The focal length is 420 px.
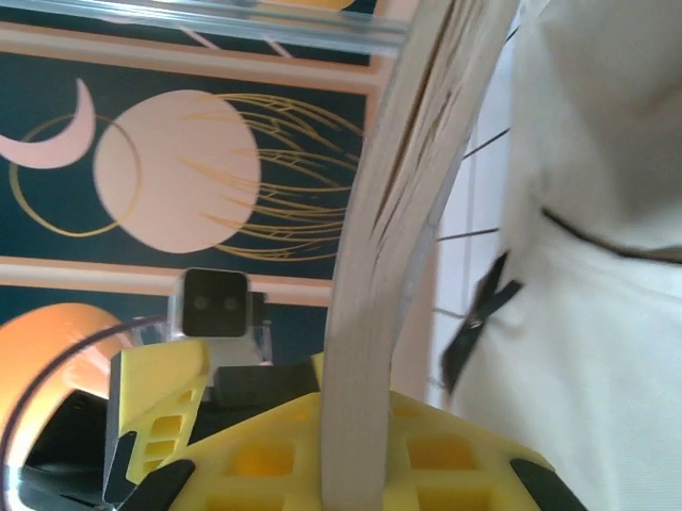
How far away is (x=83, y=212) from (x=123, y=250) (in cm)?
8.3

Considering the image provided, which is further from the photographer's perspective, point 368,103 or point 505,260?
point 368,103

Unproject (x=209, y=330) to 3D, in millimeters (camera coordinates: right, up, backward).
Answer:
(-79, -42, -252)

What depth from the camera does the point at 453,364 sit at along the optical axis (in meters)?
0.353

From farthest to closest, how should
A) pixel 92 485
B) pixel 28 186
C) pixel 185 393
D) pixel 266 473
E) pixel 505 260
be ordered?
1. pixel 28 186
2. pixel 505 260
3. pixel 92 485
4. pixel 185 393
5. pixel 266 473

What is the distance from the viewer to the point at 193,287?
255 mm

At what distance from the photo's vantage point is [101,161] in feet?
2.108

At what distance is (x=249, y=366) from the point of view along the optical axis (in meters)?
0.245

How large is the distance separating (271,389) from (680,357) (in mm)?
203

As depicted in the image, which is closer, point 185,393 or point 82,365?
point 185,393

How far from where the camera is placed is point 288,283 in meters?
0.670

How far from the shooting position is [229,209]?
26.10 inches

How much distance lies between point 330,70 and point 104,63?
1.144ft

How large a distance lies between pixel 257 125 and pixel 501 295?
0.491 m

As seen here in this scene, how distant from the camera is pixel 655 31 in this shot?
22.5 centimetres

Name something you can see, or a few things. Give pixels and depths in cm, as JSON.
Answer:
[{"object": "navy book", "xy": [389, 213], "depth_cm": 5.8}]

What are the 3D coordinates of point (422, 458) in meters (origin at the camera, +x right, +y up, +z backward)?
(0.014, -0.033, -0.070)

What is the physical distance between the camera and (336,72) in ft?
2.226
